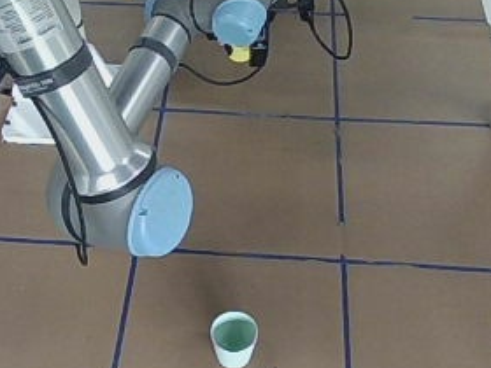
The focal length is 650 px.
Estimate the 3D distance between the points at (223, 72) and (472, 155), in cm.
60.5
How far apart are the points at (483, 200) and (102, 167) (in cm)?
86.8
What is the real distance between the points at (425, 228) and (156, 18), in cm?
65.0
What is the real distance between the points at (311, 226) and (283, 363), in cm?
31.1
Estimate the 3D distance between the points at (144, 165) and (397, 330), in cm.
58.6
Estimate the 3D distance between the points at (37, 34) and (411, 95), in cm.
106.4
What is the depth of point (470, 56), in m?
1.594
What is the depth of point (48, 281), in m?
1.206
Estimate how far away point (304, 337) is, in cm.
114.2
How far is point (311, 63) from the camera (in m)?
1.573
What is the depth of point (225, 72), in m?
1.557
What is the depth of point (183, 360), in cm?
111.5
